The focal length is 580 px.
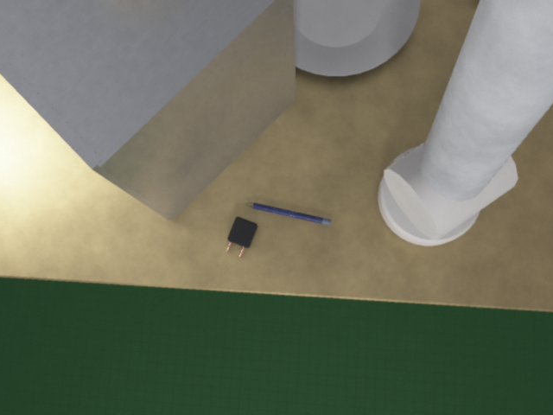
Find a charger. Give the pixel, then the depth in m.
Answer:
(242,233), 0.782 m

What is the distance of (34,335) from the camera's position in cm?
158.2

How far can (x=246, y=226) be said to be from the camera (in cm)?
78.4

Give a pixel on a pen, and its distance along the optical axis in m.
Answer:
(289, 213), 0.791 m

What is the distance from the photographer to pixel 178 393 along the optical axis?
60.56 inches

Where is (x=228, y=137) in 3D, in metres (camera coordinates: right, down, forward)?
(-0.060, -0.087, 0.723)

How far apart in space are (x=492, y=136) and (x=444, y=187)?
0.149 metres

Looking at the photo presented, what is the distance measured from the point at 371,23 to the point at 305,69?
122mm

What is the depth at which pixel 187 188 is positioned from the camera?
2.446 ft

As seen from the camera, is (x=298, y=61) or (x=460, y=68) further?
(x=298, y=61)

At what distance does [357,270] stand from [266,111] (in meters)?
0.244

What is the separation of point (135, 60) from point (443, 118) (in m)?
0.278

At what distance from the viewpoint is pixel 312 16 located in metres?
0.844

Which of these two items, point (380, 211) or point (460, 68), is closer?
point (460, 68)

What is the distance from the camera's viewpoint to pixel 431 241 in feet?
2.465

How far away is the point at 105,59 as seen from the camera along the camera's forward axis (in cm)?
52.8

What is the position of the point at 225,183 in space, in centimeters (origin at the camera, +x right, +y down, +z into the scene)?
(-7.2, -3.3, 81.1)

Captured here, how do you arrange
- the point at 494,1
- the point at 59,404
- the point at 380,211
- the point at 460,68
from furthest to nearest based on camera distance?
the point at 59,404, the point at 380,211, the point at 460,68, the point at 494,1

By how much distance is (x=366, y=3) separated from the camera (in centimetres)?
84.3
